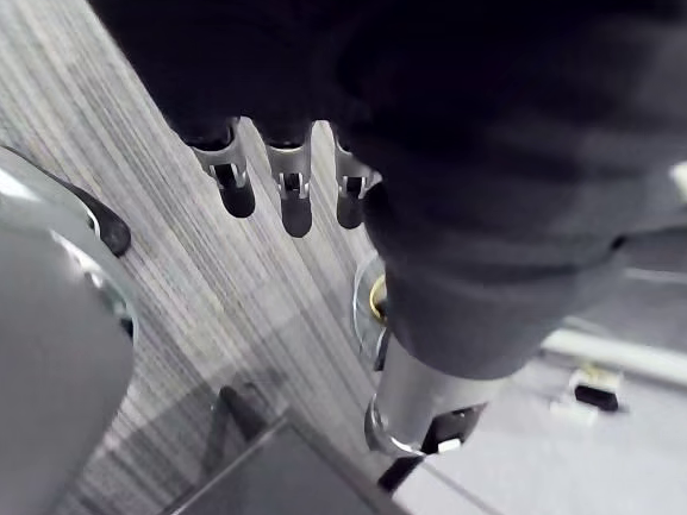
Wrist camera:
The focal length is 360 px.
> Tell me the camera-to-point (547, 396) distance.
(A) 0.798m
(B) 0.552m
A
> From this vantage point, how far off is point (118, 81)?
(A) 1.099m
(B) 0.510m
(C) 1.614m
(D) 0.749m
B
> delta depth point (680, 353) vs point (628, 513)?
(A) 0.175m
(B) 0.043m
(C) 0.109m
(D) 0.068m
C
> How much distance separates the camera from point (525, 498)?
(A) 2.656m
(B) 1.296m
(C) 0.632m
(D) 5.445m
C
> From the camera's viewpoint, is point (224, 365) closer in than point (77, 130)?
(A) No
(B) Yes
A
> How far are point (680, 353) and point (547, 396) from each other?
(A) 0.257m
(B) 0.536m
A
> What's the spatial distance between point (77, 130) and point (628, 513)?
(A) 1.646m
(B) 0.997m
B
